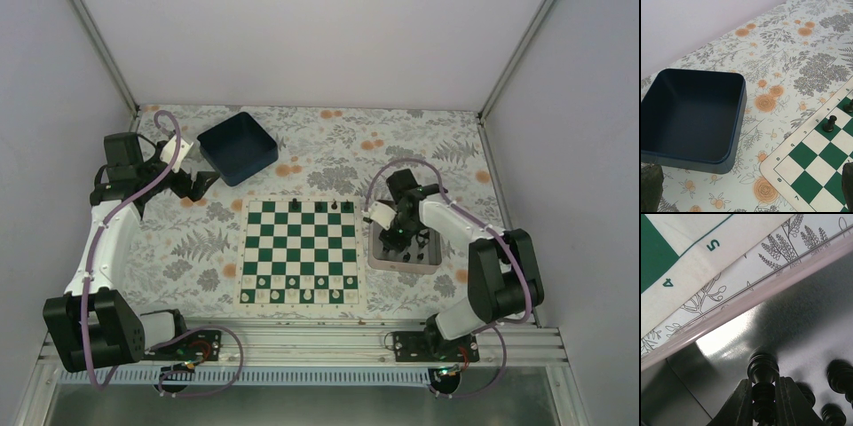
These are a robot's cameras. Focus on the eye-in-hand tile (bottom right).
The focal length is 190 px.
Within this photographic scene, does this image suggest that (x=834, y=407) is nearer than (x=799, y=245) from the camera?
No

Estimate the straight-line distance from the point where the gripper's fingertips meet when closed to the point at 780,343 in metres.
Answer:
0.034

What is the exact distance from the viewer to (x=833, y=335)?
0.376ft

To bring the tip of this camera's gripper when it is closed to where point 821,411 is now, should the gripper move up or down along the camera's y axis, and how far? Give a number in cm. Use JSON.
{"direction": "down", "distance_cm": 3.1}

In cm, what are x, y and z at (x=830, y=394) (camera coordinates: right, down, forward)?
(5.9, 5.2, 12.8)

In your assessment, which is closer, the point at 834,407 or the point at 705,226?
the point at 705,226

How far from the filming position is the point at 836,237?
0.331 ft

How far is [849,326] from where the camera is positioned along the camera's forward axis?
0.367 feet

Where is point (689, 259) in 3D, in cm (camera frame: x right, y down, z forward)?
(-3.3, -3.4, 11.1)

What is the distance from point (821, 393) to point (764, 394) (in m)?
0.075

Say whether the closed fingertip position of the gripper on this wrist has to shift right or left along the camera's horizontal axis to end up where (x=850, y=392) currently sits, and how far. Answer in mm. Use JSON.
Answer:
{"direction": "right", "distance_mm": 50}

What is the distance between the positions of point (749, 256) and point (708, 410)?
0.111m

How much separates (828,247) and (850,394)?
8.4 centimetres

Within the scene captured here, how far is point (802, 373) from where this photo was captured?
125 millimetres

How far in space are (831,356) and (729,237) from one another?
0.313 feet

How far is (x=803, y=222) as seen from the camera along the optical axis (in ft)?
0.330

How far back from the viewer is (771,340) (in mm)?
120

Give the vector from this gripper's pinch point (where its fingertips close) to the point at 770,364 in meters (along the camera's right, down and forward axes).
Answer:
(0.004, -0.008, 0.019)

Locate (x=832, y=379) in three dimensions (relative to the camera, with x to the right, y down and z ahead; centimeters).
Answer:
(5.4, 3.8, 11.5)

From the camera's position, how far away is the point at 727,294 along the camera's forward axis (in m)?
0.117

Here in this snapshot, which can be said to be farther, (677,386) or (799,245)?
(677,386)

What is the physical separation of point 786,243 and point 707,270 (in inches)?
1.89

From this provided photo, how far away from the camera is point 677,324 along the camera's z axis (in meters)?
0.126

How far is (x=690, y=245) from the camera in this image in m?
0.109

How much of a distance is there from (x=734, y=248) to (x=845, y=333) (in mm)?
84
